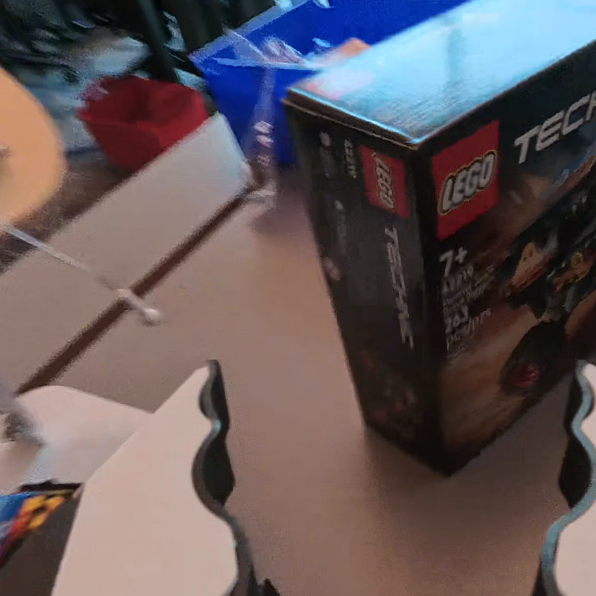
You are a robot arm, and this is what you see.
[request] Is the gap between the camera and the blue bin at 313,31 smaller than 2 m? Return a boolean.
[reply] true
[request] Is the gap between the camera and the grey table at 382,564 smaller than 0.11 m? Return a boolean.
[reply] false
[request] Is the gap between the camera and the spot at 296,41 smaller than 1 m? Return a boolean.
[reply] true
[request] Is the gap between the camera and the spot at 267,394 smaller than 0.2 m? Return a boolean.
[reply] false
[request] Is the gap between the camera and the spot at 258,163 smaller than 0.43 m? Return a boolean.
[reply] false
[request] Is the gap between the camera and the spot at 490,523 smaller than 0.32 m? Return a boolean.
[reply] true
